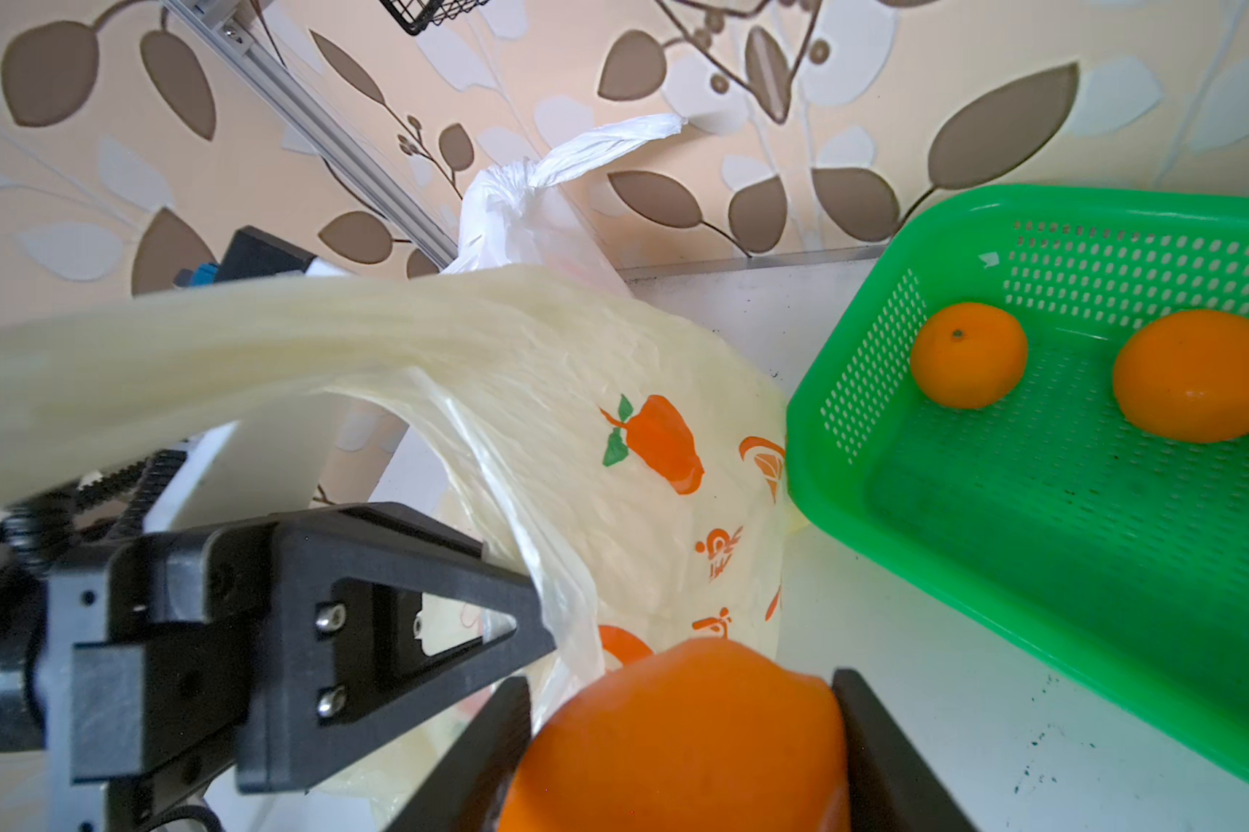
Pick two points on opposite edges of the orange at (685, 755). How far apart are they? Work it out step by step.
True span ≈ 5.2 cm
Edges: (524, 755), (845, 755)
Apparent span = 845 − 524 = 321 px
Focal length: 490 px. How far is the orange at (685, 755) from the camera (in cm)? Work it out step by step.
Depth = focal length × true span ÷ apparent span = 490 × 5.2 ÷ 321 = 7.9 cm
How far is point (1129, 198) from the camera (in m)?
0.30
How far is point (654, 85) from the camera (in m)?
0.46
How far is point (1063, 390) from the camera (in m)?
0.36
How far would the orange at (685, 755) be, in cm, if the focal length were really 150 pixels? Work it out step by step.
Depth = focal length × true span ÷ apparent span = 150 × 5.2 ÷ 321 = 2.4 cm
